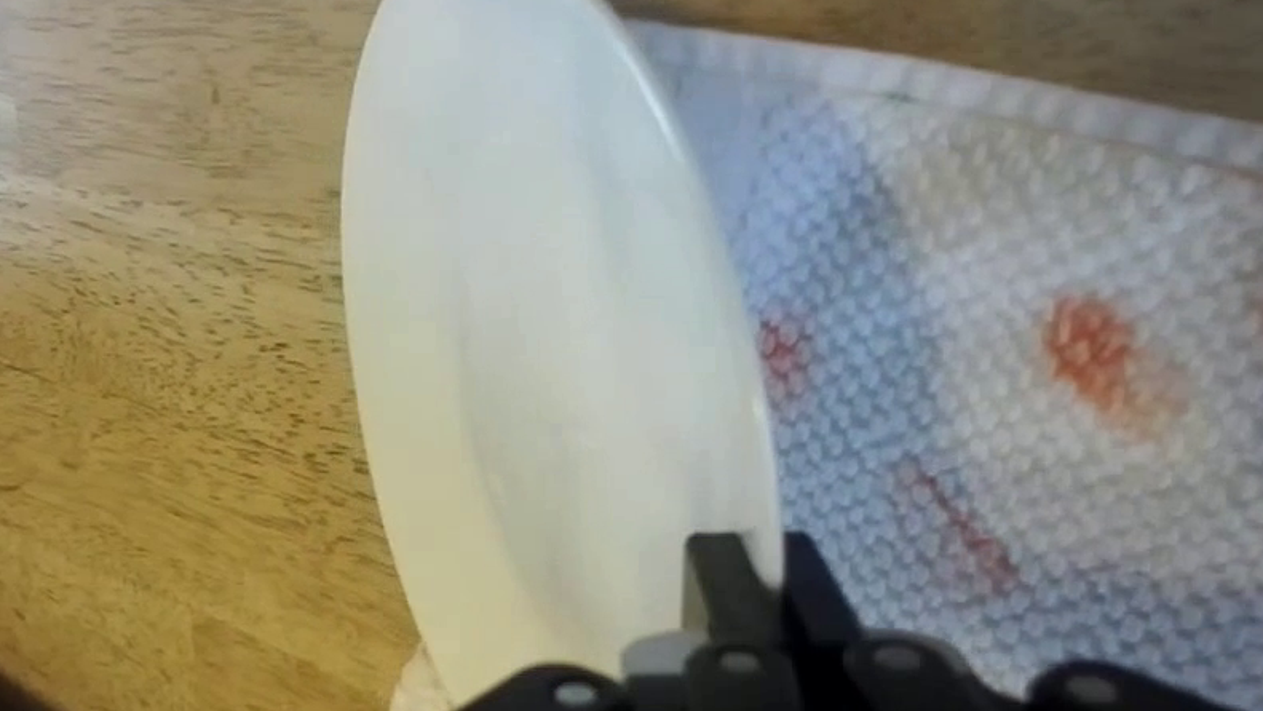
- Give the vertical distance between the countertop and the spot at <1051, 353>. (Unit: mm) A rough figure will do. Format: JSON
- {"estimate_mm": 17}
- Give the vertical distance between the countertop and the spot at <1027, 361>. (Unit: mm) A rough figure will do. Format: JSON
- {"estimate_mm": 17}
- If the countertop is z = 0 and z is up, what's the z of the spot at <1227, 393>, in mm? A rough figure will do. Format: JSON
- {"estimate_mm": 18}
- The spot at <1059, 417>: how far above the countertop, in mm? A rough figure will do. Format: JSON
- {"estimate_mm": 19}
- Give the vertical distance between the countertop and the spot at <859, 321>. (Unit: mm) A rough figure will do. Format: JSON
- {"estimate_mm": 18}
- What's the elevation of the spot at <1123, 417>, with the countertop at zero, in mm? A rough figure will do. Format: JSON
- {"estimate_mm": 20}
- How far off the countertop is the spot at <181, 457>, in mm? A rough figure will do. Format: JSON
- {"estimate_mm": 0}
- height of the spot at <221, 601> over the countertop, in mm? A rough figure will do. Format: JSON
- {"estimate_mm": 0}
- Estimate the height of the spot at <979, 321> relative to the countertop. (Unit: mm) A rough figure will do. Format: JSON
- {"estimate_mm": 17}
